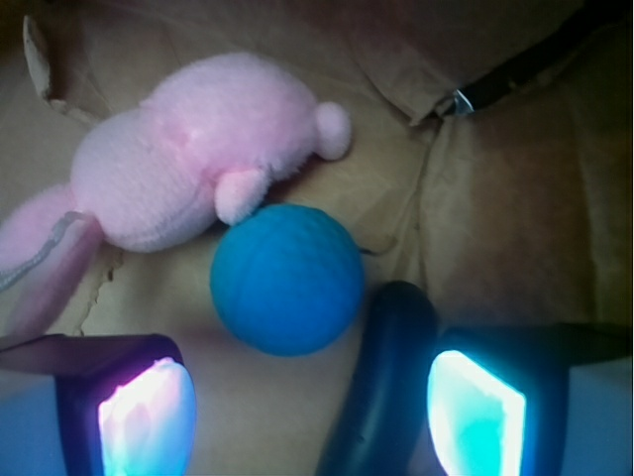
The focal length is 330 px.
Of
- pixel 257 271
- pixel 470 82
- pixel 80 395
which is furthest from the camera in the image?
pixel 470 82

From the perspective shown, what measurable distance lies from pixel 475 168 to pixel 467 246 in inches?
1.00

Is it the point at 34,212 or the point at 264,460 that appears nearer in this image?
the point at 34,212

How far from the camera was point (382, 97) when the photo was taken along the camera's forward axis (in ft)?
0.388

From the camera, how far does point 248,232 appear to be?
75 mm

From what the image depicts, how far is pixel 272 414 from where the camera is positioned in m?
0.103

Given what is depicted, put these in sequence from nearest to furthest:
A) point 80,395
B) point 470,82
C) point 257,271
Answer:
point 80,395 < point 257,271 < point 470,82

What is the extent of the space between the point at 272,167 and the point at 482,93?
70mm

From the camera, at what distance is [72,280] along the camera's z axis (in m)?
0.067

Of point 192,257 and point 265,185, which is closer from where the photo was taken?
point 265,185

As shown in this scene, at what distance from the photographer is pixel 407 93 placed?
10.9cm

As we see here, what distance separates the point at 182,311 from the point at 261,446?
5.0cm

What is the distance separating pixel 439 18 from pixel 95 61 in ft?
0.365

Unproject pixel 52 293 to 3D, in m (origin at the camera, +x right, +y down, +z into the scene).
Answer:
(-0.050, 0.010, 0.063)

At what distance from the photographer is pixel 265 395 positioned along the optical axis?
10.3 cm

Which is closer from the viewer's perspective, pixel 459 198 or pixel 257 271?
pixel 257 271

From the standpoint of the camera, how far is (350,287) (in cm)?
7.7

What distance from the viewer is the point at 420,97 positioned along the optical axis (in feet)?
0.350

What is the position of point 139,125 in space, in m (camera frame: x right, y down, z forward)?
(-0.036, -0.026, 0.070)

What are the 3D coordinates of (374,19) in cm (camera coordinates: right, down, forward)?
(2.4, -7.2, 10.1)

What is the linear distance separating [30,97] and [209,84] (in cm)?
8.4

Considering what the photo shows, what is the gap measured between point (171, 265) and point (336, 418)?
7.3 cm

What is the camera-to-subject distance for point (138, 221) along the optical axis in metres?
0.069
